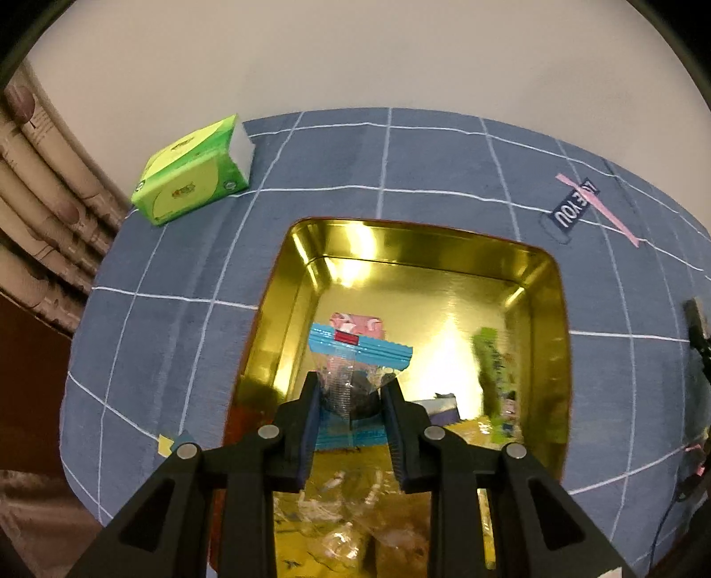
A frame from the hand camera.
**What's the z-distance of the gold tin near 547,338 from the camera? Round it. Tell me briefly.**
Depth: 0.14m.

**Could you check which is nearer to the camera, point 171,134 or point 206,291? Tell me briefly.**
Point 206,291.

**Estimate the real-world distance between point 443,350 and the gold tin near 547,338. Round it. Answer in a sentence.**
They're about 0.07m apart.

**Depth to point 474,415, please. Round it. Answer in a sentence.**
That's 0.15m.

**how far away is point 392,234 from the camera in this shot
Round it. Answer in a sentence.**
It's 0.17m away.

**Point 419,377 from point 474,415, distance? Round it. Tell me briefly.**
~0.05m

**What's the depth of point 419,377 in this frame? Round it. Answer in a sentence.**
Point 419,377 sits about 0.17m away.

